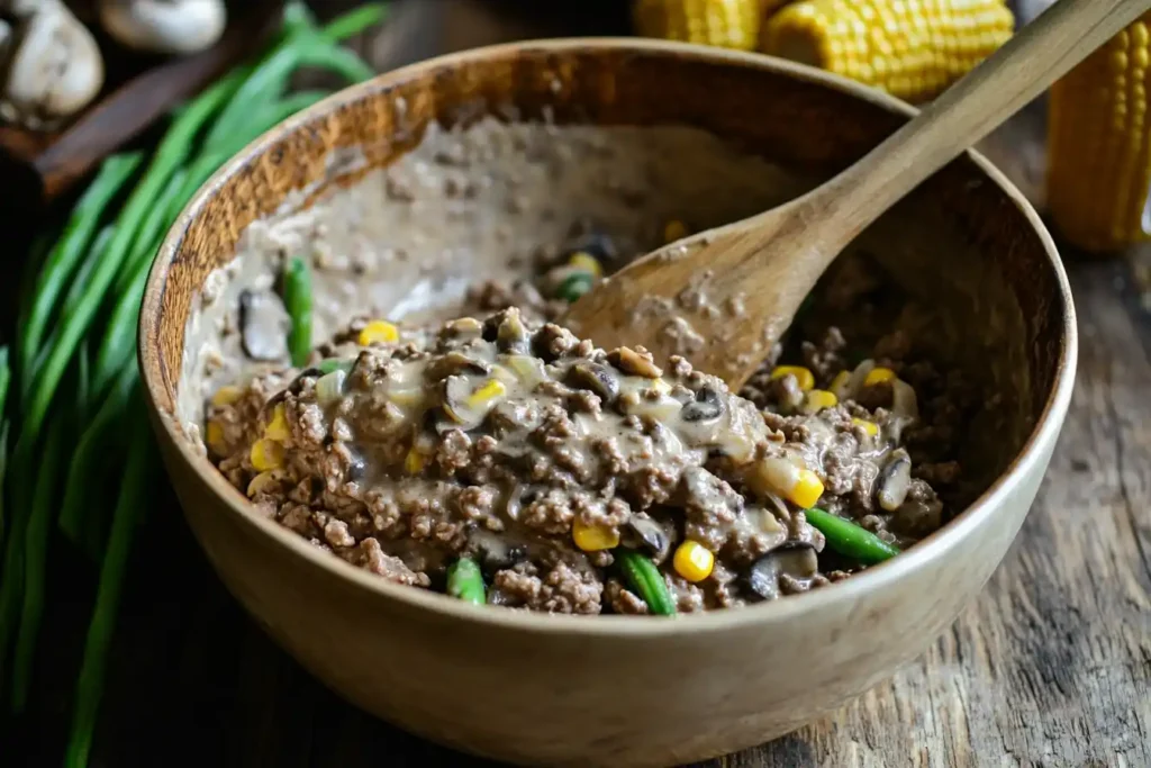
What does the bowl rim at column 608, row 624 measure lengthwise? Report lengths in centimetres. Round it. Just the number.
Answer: 19
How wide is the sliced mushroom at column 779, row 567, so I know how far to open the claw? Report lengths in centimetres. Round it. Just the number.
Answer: 1
